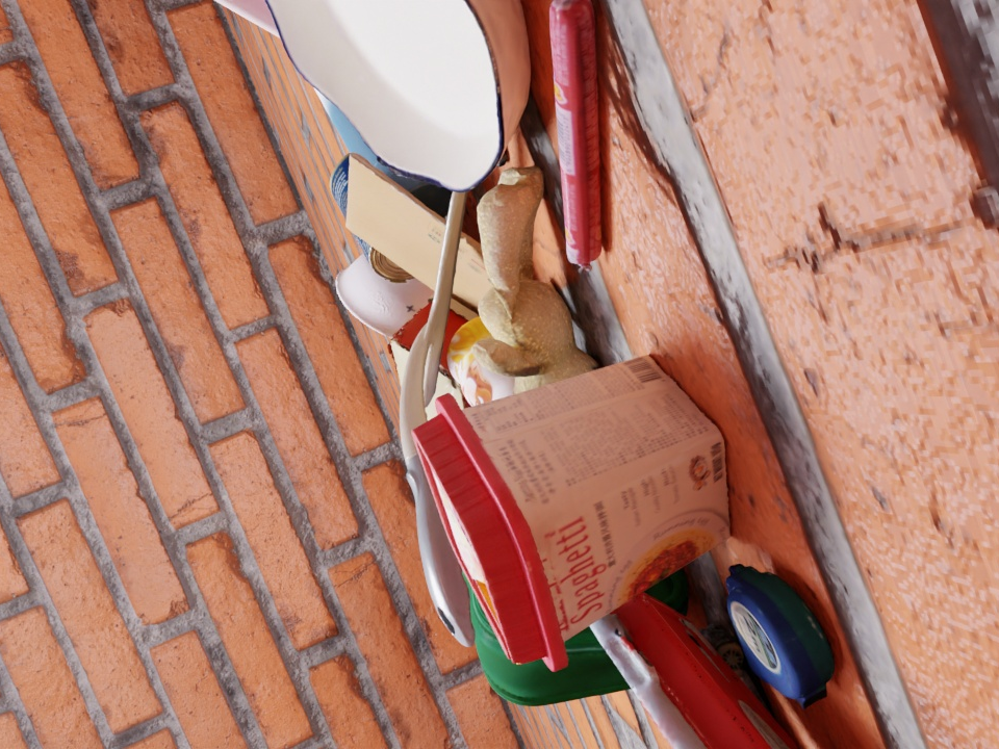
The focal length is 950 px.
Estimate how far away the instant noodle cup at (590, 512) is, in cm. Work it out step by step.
Edge pixels: (443, 396), (559, 670)
Physical span ≈ 14.4 cm
Span in pixels = √((559 − 443)² + (670 − 396)²) = 298 px
Distance = focal length × physical span / span in pixels = 950 × 14.4 / 298 = 45.9 cm
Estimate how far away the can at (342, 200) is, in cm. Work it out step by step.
Edge pixels: (337, 165), (401, 282)
Physical span ≈ 12.1 cm
Span in pixels = √((401 − 337)² + (282 − 165)²) = 133 px
Distance = focal length × physical span / span in pixels = 950 × 12.1 / 133 = 86.4 cm
